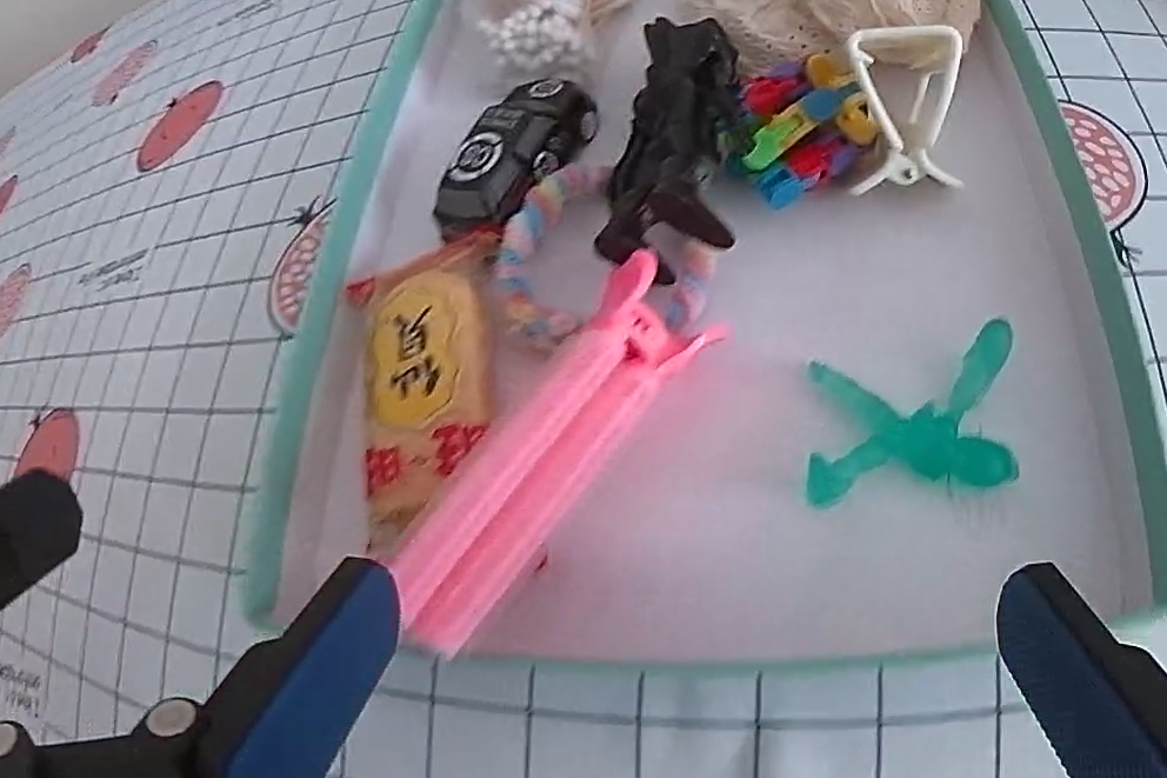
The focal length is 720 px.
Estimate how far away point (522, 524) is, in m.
0.150
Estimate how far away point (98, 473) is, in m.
0.226
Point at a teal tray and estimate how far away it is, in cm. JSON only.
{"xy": [313, 336], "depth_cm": 20.6}
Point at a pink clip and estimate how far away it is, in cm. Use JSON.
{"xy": [548, 430], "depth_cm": 15.5}
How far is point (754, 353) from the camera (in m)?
0.187
